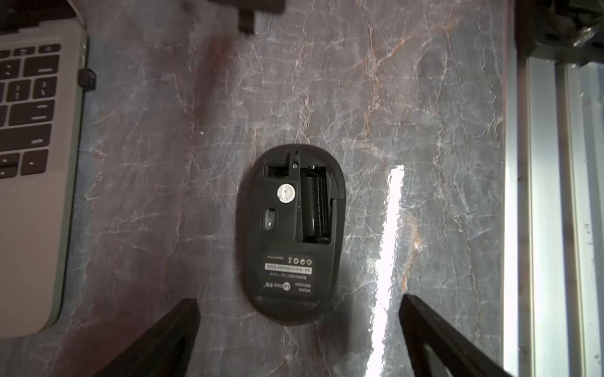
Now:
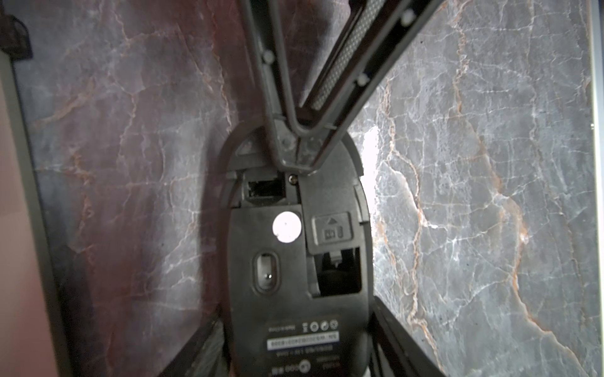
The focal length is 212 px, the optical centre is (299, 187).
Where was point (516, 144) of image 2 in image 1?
[418, 166]
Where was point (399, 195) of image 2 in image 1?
hidden
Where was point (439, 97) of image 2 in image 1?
[350, 125]
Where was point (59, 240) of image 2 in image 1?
[80, 191]
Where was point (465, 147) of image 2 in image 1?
[368, 164]
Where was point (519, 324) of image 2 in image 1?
hidden
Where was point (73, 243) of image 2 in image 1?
[86, 194]
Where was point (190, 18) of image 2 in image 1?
[182, 70]
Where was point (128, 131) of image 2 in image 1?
[132, 133]
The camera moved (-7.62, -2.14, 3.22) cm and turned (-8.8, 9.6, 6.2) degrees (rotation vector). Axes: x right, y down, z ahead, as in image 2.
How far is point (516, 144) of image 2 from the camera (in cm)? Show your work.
Match in image 1: (418, 166)
Lens distortion: small
Without the rotation = (418, 166) rotated by (8.8, -9.6, -6.2) degrees = (373, 125)
Shift in x = 373 - 516 = -143 px
Pixels from centre = 373 - 299 = 74 px
Depth = (focal length * move right - pixels from centre * move ahead) / shift = (212 * (-7.62) - 74 * 3.22) / (-143) = (-1615.44 - 238.28) / (-143) = -1853.72 / (-143) = 13.0 cm
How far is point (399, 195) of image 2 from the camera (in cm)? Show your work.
Match in image 1: hidden, so can't triangulate
Depth by eye: about 11.5 cm
